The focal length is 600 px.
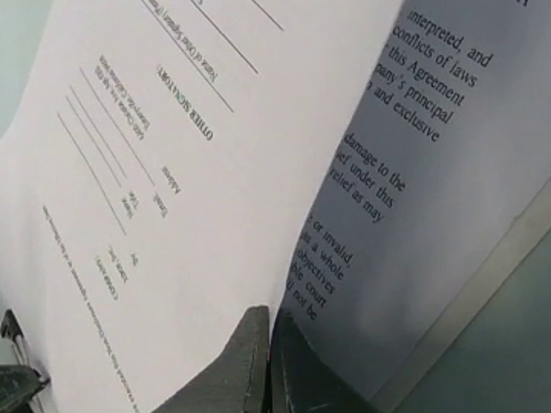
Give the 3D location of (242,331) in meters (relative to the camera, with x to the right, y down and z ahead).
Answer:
(-0.007, 0.026, 0.129)

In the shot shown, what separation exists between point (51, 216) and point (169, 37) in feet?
0.385

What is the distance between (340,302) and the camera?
0.150m

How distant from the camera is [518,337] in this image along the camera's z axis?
0.391 feet

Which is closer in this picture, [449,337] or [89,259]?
[449,337]

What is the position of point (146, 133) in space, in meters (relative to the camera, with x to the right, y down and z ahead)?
(-0.048, -0.027, 0.225)

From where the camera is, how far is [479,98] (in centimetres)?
13.0

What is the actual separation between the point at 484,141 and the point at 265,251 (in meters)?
0.069

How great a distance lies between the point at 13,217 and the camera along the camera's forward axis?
1.075 feet

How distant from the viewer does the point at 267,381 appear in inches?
4.03

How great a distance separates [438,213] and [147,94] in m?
0.132

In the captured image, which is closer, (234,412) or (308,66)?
(234,412)

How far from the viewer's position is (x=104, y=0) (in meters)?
0.262

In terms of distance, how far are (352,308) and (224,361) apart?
48 millimetres

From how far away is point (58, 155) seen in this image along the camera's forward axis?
0.287 meters

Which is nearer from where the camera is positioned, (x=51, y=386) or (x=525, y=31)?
(x=525, y=31)

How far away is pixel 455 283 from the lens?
0.426ft

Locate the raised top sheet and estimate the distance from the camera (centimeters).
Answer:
(193, 101), 20.4 centimeters
